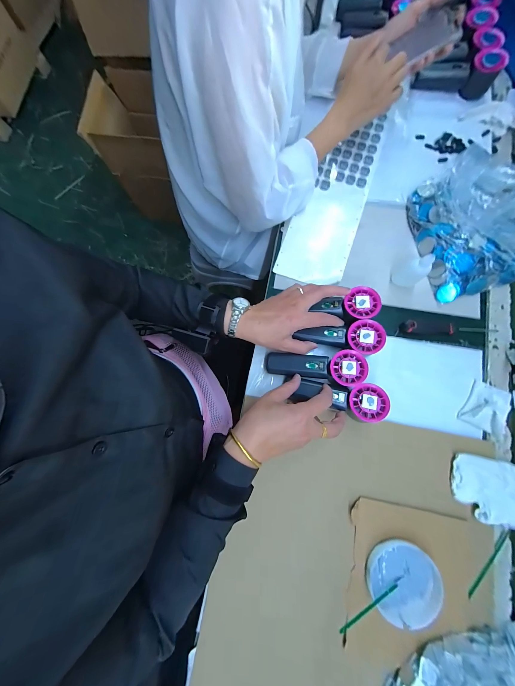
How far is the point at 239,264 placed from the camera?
626mm

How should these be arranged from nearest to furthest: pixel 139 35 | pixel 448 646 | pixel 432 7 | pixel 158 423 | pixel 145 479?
pixel 145 479 → pixel 158 423 → pixel 448 646 → pixel 432 7 → pixel 139 35

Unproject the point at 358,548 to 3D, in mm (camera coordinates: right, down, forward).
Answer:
(157, 318, 361)

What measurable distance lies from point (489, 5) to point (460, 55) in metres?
0.127

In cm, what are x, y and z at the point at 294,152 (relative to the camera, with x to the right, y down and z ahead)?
(6.4, -33.1, 40.4)

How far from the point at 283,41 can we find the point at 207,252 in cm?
40.4

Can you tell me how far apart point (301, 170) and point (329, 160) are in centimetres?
13.9

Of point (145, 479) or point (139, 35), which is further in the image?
point (139, 35)

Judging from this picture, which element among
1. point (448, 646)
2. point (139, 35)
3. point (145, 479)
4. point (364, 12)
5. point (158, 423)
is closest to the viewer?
point (145, 479)

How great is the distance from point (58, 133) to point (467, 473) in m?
2.404

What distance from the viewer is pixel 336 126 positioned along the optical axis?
0.427m

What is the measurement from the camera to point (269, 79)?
282 millimetres

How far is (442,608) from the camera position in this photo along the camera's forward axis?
33.4 cm

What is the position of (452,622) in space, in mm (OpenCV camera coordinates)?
(277, 399, 332)

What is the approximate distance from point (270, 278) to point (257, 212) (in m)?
0.115

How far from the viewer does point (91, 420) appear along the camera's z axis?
7.44 inches

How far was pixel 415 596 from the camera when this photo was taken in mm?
341

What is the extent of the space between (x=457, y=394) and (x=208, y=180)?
0.582m

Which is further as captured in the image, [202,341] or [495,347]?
[495,347]

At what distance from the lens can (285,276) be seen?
1.472 ft

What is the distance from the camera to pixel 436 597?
13.26 inches

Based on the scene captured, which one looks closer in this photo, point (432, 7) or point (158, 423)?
point (158, 423)

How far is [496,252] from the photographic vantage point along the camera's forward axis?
0.413m
